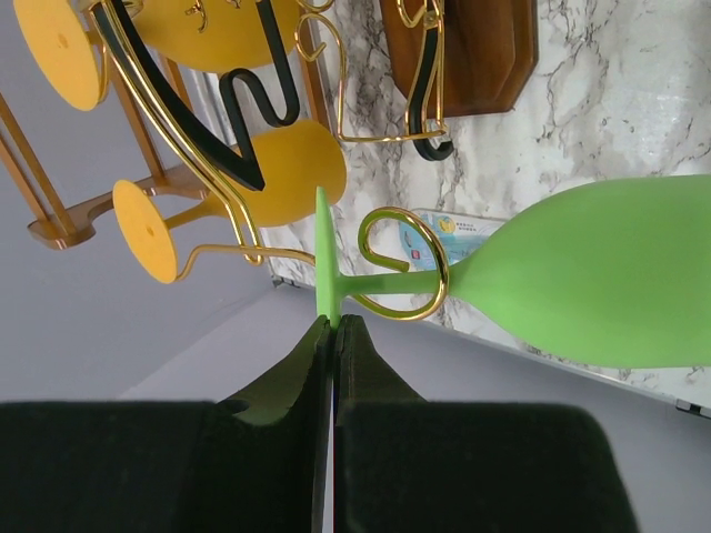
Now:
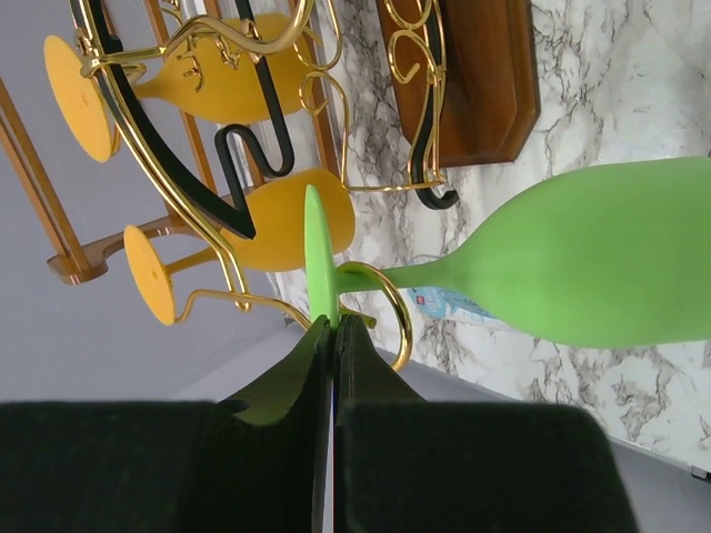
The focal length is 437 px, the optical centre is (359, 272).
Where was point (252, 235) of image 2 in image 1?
[261, 187]
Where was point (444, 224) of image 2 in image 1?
[441, 176]
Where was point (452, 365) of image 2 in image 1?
[447, 318]
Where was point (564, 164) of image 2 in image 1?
[567, 110]
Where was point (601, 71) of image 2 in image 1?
[609, 9]
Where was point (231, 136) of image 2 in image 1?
[235, 79]
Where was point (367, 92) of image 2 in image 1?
[358, 39]
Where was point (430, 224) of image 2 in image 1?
[426, 177]
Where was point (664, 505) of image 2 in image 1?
[651, 437]
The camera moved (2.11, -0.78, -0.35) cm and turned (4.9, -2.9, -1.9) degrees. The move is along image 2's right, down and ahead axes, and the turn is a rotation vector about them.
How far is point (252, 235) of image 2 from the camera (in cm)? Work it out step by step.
Same point in image 1: (261, 187)
Lens distortion: small
Without the rotation = (261, 187) rotated by (-4.9, 2.9, 1.9) degrees = (287, 223)
Shift in x = 287 - 252 = 35 px
Pixels from centre = 287 - 359 = -72 px
Depth = (focal length × move right - pixels from centre × move ahead) / shift = (437 × 2.11 - (-72) × (-0.35)) / 35 = (922.07 - 25.2) / 35 = 896.87 / 35 = 25.6 cm
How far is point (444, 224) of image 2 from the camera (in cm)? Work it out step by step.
Same point in image 1: (441, 176)
Lens distortion: small
Without the rotation = (441, 176) rotated by (-4.9, 2.9, 1.9) degrees = (465, 217)
Shift in x = 465 - 444 = 21 px
Pixels from centre = 465 - 359 = 106 px
Depth = (focal length × move right - pixels from centre × move ahead) / shift = (437 × 2.11 - 106 × (-0.35)) / 21 = (922.07 - (-37.1)) / 21 = 959.17 / 21 = 45.7 cm
